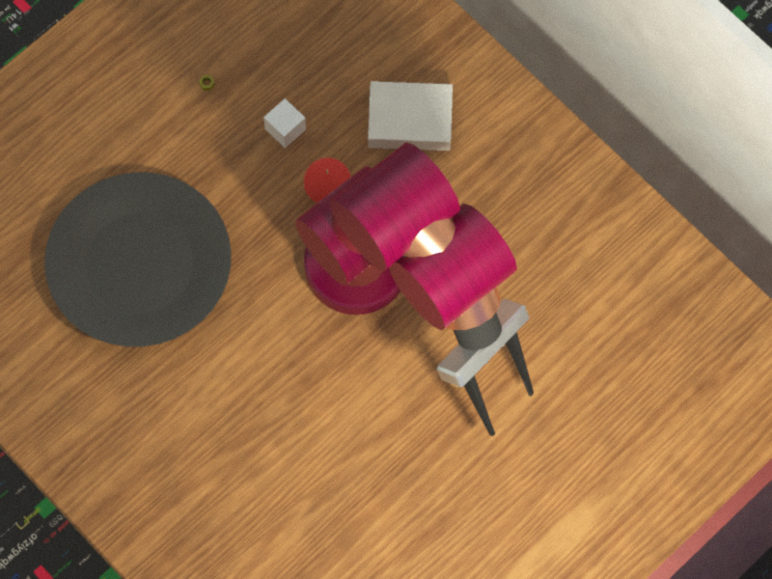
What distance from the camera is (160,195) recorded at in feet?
11.22

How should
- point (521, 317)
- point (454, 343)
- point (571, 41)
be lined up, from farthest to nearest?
point (571, 41) → point (454, 343) → point (521, 317)

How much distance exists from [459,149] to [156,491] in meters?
0.65

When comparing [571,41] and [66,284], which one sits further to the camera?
[571,41]

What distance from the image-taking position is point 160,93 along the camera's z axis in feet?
11.44

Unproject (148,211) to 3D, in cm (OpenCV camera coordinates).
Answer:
(-33.3, -10.9, 342.1)

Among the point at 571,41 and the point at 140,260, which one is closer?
the point at 140,260

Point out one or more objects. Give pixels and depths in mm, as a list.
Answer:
- block [285, 123]: 3428 mm
- plate [137, 260]: 3397 mm

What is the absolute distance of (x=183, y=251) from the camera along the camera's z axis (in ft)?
11.16

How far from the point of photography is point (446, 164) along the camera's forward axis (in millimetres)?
3451

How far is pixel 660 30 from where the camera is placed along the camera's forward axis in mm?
3367

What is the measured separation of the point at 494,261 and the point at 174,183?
0.60m

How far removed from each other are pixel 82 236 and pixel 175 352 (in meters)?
0.21

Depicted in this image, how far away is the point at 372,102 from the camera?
3449 millimetres

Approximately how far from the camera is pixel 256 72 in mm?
3499

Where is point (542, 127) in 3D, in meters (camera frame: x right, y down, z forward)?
(0.223, -0.230, 3.471)

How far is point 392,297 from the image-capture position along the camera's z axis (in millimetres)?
3364

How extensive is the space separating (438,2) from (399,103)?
18.7 centimetres
